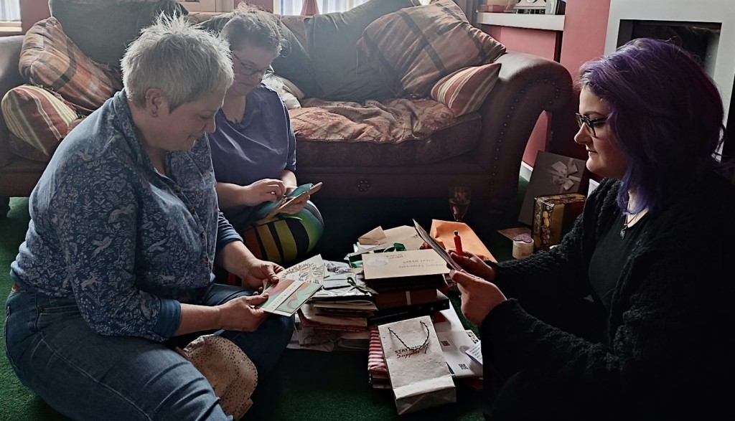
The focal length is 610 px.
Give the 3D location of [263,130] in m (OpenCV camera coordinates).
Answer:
(-0.37, -0.29, 2.19)

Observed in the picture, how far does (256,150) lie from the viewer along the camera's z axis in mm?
2145

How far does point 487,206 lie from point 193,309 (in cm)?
196

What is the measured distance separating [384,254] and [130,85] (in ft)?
2.89

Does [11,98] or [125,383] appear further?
[11,98]

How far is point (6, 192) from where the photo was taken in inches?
107

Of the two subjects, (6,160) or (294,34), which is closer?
(6,160)

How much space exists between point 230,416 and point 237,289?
0.43 m

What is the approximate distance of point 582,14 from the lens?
9.53 feet

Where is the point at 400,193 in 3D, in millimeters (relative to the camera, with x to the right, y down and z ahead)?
(158, -83, 2947)

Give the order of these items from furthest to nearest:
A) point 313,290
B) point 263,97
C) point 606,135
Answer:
point 263,97
point 313,290
point 606,135

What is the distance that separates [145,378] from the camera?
1.16 meters

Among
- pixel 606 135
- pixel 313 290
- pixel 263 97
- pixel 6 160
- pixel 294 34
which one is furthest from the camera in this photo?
pixel 294 34

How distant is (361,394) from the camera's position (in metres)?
1.62

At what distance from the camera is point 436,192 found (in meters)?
2.95

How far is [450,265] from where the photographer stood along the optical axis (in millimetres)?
1380

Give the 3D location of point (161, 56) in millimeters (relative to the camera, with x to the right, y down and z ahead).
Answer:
(-399, -299, 1183)

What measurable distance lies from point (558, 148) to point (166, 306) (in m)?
2.23

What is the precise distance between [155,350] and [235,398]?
0.25 metres

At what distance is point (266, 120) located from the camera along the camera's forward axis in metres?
2.19

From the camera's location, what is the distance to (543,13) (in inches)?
138

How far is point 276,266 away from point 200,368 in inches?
16.0

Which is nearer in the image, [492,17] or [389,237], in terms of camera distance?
[389,237]
